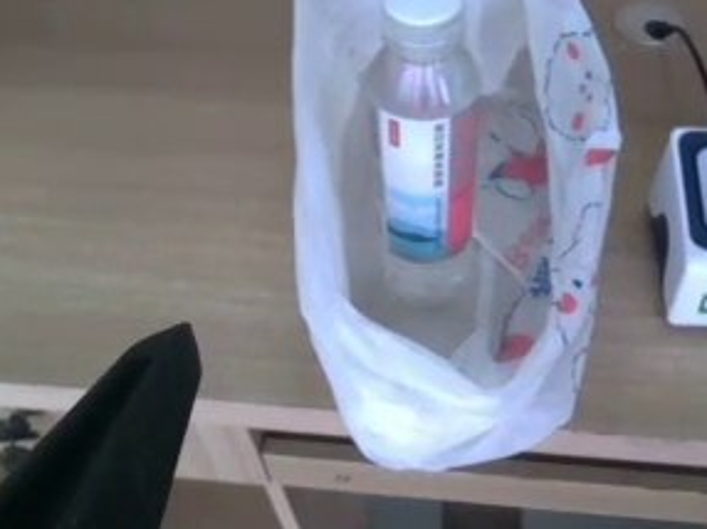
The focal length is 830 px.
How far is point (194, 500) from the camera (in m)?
1.067
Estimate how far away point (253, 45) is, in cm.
65.4
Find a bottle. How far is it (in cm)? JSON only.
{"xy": [423, 82], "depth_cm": 37.5}
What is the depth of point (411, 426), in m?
0.414
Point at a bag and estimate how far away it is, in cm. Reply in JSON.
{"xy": [441, 414], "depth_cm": 40.6}
